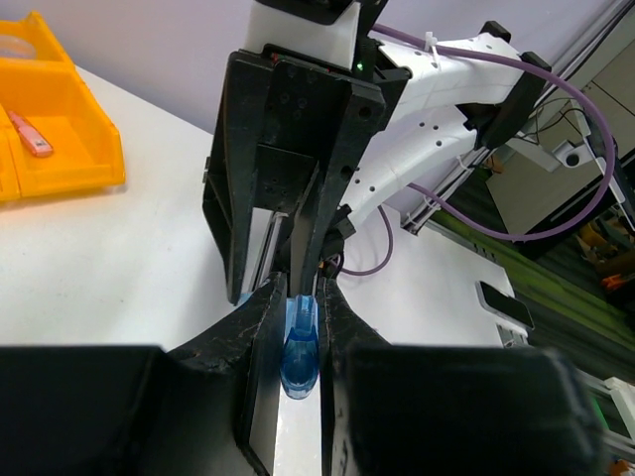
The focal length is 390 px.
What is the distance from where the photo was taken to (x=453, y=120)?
0.48 meters

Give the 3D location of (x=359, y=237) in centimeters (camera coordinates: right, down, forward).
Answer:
(8.1, -0.8, 75.5)

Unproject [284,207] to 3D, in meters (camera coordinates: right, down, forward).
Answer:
(-0.022, -0.023, 0.263)

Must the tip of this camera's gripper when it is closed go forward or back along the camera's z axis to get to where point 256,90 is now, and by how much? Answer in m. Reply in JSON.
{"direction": "forward", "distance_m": 0.037}

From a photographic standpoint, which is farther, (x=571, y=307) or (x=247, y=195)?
(x=571, y=307)

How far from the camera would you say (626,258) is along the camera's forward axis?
360.1 centimetres

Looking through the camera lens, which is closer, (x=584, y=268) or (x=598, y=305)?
(x=598, y=305)

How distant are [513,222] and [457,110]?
10.835 ft

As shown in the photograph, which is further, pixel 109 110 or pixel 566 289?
pixel 566 289

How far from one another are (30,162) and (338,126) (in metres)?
0.48

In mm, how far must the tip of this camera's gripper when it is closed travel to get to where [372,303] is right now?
520

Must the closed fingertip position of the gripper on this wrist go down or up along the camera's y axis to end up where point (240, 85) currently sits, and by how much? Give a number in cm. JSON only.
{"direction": "up", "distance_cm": 9.1}

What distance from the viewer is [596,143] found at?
58.1 centimetres

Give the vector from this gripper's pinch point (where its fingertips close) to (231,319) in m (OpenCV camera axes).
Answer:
(-0.016, 0.003, -0.051)

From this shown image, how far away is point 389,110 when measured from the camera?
0.33m

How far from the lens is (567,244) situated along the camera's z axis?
13.190 feet

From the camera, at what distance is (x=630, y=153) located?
2.58 metres

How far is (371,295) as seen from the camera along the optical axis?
66.7 cm

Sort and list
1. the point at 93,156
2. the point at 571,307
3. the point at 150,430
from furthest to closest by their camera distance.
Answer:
the point at 571,307
the point at 93,156
the point at 150,430

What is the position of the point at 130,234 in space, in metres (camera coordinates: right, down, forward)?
(-0.244, -0.009, 0.505)

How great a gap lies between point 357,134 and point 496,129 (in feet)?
1.11

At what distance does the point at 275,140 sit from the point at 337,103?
0.04 metres

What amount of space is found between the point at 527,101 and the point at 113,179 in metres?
0.52

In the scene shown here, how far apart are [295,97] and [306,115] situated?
12 mm

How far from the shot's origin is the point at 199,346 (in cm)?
8.1

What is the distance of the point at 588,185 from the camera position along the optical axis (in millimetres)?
2925

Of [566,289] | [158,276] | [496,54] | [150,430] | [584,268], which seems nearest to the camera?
[150,430]
